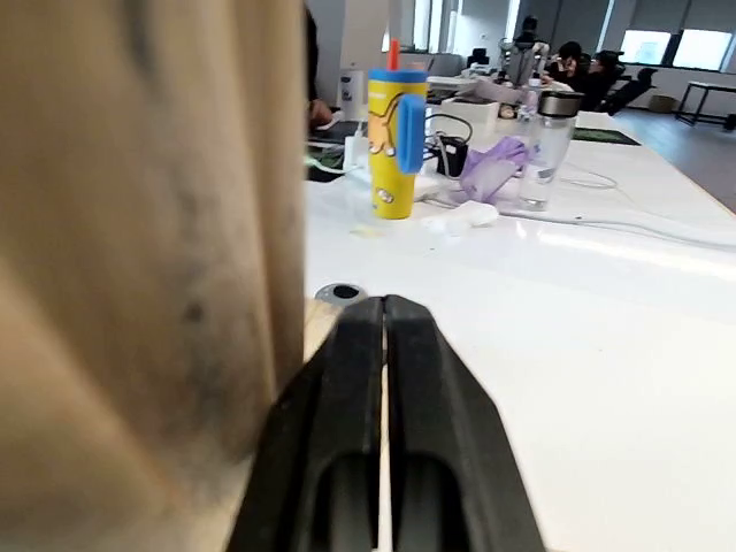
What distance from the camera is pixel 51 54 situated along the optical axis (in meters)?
0.048

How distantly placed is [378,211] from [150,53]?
0.535 metres

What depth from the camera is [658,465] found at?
0.234m

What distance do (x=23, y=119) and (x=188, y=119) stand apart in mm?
23

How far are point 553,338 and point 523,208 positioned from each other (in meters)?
0.354

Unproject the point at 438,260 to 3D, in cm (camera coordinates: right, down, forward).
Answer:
(8.8, -4.4, 46.0)

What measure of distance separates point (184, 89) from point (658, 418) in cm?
34.9

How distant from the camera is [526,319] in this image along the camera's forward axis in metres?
0.360

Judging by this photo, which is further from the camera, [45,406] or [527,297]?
[527,297]

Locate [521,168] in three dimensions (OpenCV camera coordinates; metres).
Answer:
(0.253, -0.211, 0.591)

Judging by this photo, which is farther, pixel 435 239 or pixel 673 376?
pixel 435 239

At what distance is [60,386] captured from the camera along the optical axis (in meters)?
0.062

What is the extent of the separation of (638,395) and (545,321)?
10.0cm

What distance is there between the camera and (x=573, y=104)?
1.768 feet

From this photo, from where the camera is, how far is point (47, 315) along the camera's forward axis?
6.0cm

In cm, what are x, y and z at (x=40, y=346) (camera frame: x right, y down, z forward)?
(-5.6, 0.9, 5.9)

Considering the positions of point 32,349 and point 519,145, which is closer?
point 32,349

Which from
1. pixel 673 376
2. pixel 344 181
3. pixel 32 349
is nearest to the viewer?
pixel 32 349

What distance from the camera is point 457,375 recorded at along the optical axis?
0.223ft

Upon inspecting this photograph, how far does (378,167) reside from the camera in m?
0.534

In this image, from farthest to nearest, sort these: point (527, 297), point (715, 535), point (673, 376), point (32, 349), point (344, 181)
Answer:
1. point (344, 181)
2. point (527, 297)
3. point (673, 376)
4. point (715, 535)
5. point (32, 349)

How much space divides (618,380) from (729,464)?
8.5 centimetres

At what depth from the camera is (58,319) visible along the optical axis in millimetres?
62
